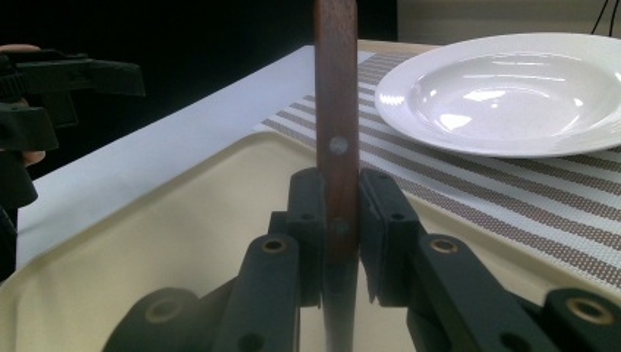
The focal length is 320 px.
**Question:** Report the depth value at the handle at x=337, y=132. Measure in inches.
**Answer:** Close to 3.5 inches.

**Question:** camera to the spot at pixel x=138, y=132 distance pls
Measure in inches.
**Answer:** It's about 17.7 inches away.

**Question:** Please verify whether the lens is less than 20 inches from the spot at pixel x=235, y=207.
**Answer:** Yes

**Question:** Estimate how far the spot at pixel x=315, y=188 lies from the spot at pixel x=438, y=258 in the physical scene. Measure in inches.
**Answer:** About 1.4 inches apart.

